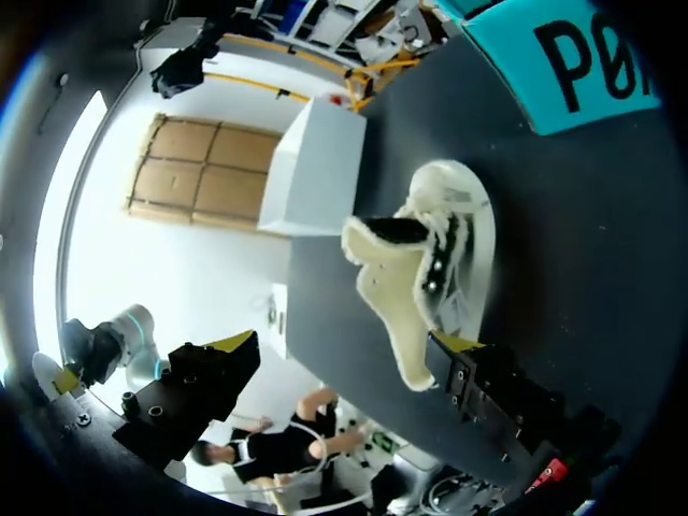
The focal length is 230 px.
> Which object lies further away from the lens, point (153, 264) or the shoe seen at (436, 254)? Return JSON.
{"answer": "point (153, 264)"}
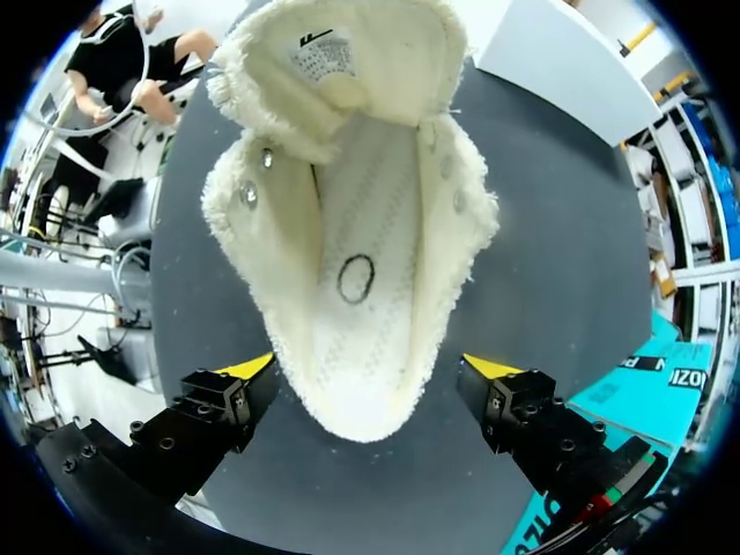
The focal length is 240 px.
> Which object lies further away from the lens, point (257, 259) or point (287, 382)? Return JSON.
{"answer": "point (287, 382)"}
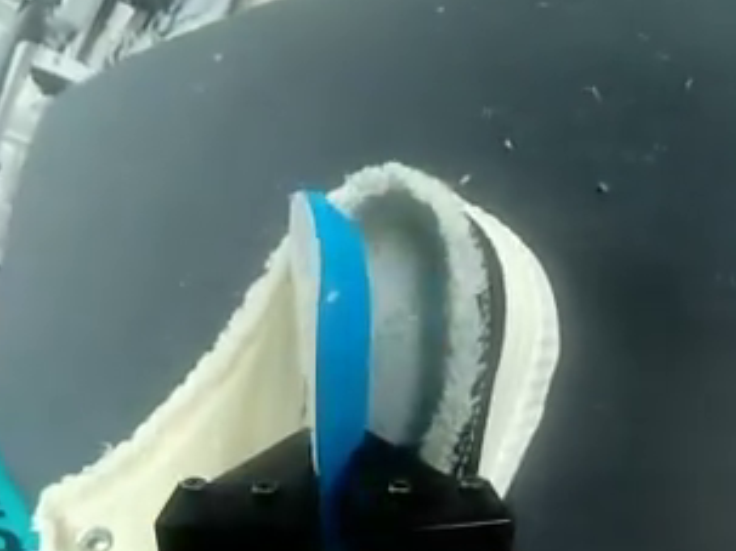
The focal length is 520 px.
> Which object lies further away from the lens, the shoe seen at (474, 314) or point (105, 316)? Return JSON.
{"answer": "point (105, 316)"}
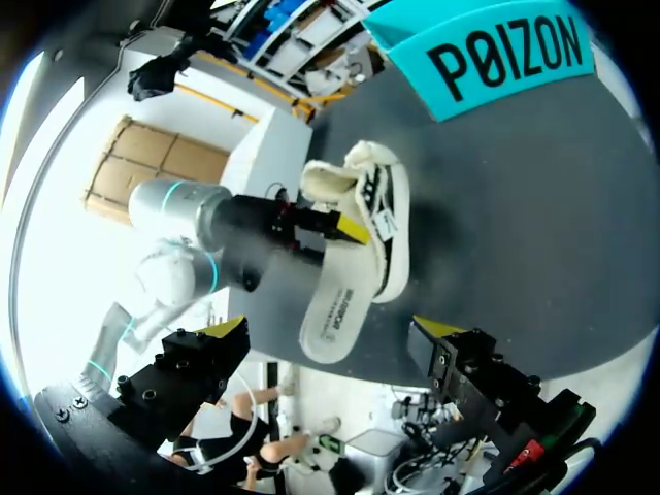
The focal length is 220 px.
> Which object lies further away from the lens, the shoe seen at (373, 201) or point (240, 173)? Return JSON.
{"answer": "point (240, 173)"}
